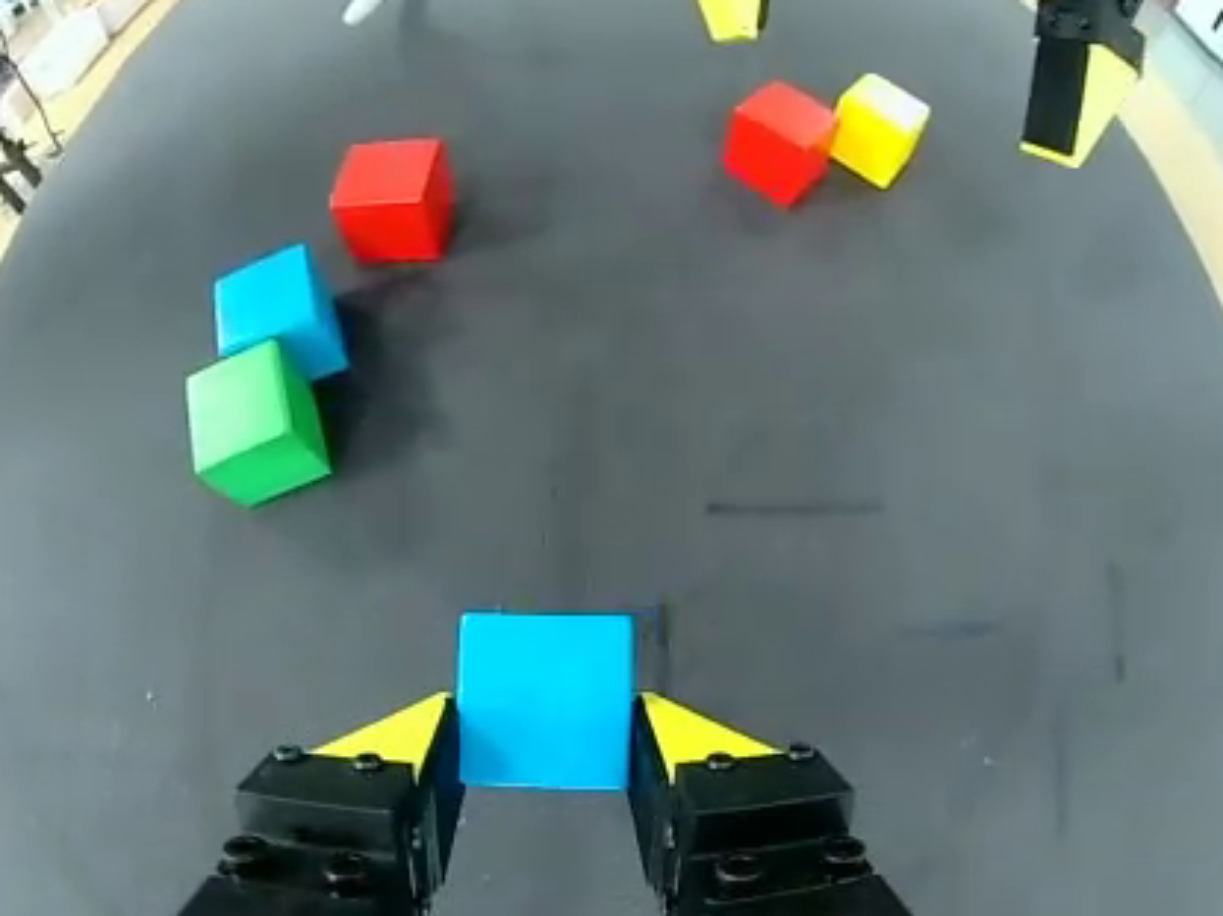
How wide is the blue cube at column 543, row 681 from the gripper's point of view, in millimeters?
29

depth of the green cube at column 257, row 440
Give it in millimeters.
141

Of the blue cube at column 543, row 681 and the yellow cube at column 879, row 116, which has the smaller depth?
blue cube

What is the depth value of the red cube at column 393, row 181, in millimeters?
169

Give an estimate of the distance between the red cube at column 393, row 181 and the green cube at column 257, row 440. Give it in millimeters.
89

